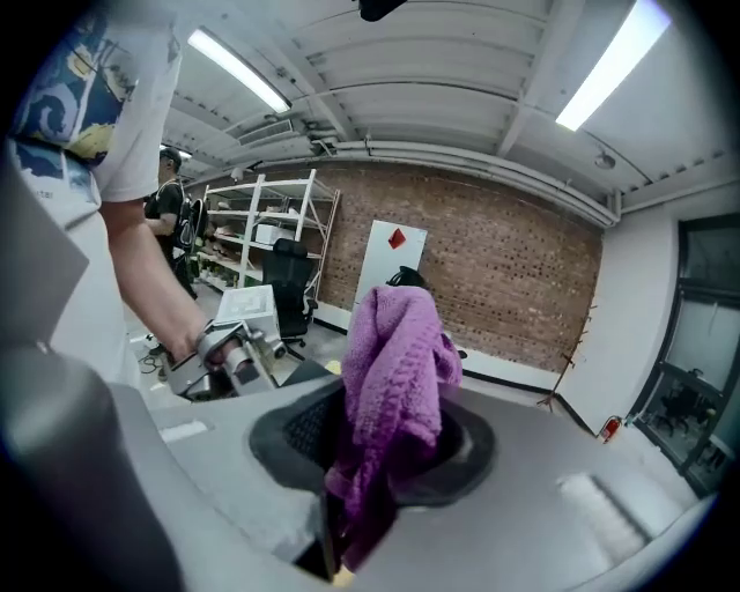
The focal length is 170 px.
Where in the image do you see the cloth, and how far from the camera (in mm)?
(399, 359), 70 mm

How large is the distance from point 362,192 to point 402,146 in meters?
0.768

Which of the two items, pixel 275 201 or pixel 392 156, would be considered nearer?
pixel 392 156

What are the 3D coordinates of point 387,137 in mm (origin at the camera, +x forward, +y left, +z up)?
(1827, -152, 2042)

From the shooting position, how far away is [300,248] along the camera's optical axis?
63.32 inches

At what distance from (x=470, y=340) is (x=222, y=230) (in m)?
4.233

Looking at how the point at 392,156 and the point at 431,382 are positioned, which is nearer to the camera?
the point at 431,382

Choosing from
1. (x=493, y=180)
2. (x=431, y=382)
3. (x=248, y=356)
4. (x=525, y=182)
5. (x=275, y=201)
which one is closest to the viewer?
(x=431, y=382)

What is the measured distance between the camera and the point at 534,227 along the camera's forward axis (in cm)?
160.4

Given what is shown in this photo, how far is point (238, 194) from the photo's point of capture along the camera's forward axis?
2387 millimetres

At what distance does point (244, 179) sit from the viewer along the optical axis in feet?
8.327

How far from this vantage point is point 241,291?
19.5 centimetres

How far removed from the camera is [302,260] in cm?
162.5

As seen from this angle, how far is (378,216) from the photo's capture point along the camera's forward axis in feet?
6.841

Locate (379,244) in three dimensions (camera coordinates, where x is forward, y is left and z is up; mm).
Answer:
(1538, -33, 450)

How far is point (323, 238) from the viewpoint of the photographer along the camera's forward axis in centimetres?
227.0

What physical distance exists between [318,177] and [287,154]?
2.214ft

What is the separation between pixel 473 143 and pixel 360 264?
204.1cm
